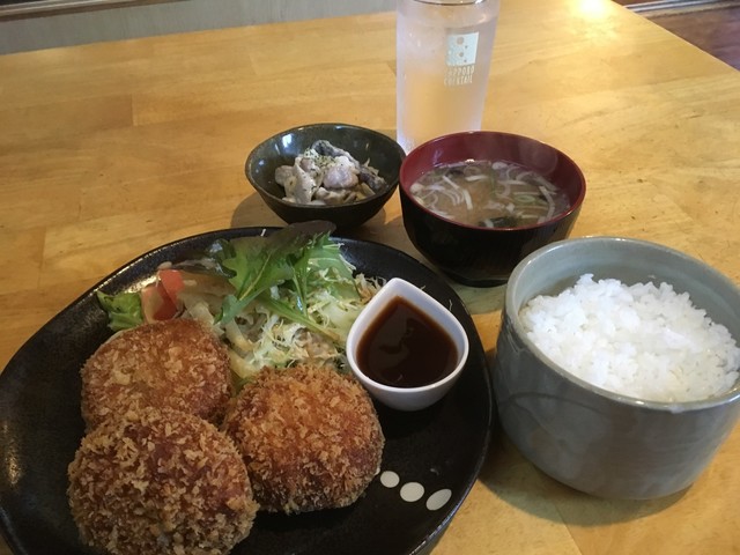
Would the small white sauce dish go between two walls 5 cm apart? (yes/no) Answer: No.
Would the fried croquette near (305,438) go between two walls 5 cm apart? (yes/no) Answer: No.
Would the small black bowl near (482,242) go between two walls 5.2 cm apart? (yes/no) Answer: No.
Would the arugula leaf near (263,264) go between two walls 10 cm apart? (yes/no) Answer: Yes.
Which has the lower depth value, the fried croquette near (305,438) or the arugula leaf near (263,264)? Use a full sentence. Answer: Out of the fried croquette near (305,438) and the arugula leaf near (263,264), closest to the camera is the fried croquette.
